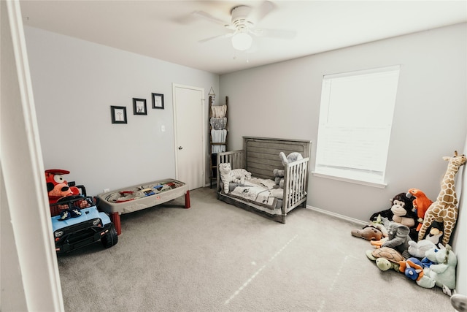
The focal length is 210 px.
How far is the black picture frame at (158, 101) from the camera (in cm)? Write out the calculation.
Endpoints: (158, 93), (158, 109)
True span ≈ 26.4 cm
Span in pixels = 109 - 93 = 16 px
Distance from the camera = focal length · true span / span in pixels = 210 · 26.4 / 16 = 346.5 cm
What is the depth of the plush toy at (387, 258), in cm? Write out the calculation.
Endpoints: (367, 257), (404, 259)
True span ≈ 35.9 cm
Span in pixels = √((404 - 367)² + (259 - 257)²) = 37 px
Distance from the camera = focal length · true span / span in pixels = 210 · 35.9 / 37 = 203.8 cm
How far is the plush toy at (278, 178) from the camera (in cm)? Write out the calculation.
Endpoints: (280, 169), (279, 187)
True span ≈ 30.9 cm
Span in pixels = √((280 - 279)² + (187 - 169)²) = 18 px
Distance from the camera = focal length · true span / span in pixels = 210 · 30.9 / 18 = 360.5 cm
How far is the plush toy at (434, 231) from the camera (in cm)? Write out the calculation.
Endpoints: (442, 222), (433, 243)
True span ≈ 22.2 cm
Span in pixels = √((442 - 433)² + (243 - 222)²) = 23 px
Distance from the camera = focal length · true span / span in pixels = 210 · 22.2 / 23 = 202.7 cm
